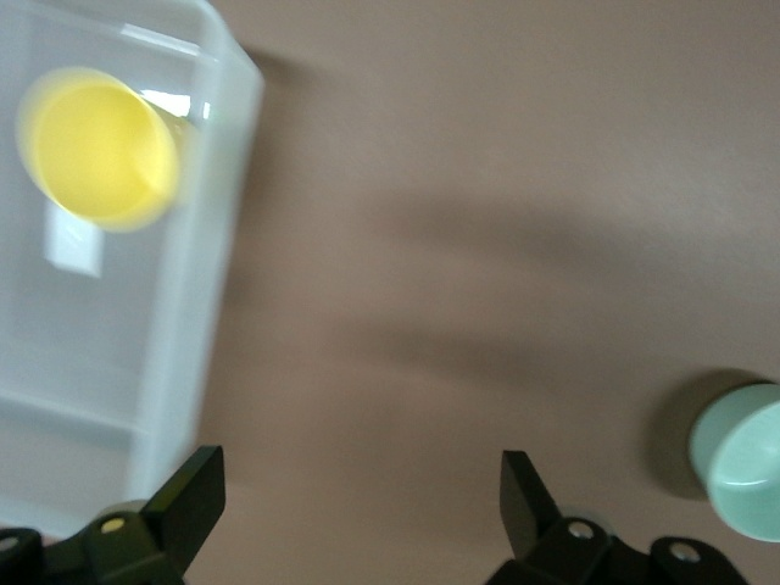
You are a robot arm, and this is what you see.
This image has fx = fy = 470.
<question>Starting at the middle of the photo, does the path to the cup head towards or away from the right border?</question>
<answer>Towards</answer>
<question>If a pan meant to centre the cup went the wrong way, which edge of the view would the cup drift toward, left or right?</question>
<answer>Right</answer>
